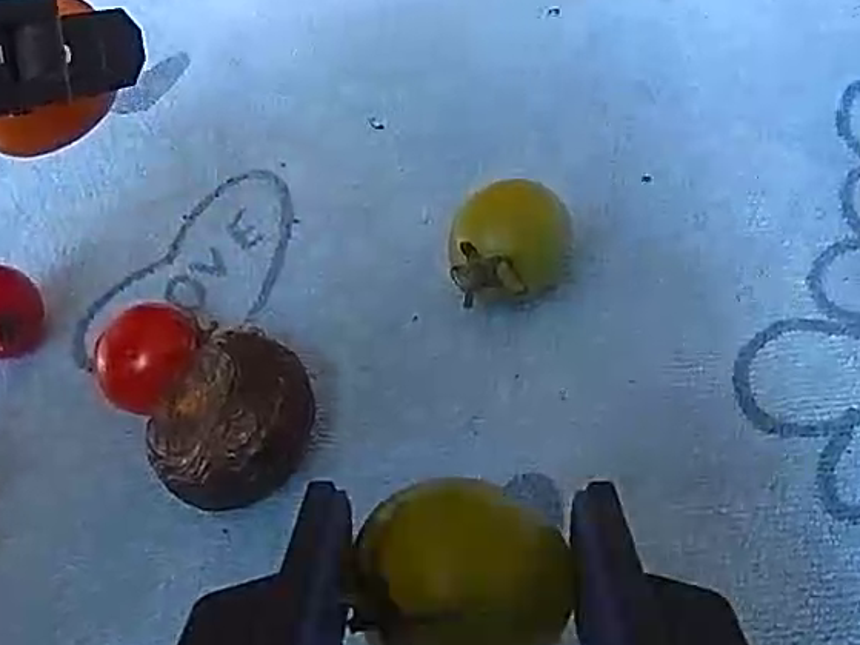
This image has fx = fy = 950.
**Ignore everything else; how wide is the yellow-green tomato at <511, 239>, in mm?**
29 millimetres.

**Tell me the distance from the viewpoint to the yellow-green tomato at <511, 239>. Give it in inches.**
8.3 inches.

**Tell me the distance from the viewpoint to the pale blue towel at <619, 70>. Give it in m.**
0.284 metres.

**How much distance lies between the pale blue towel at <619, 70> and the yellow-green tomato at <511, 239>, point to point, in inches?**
3.9 inches.

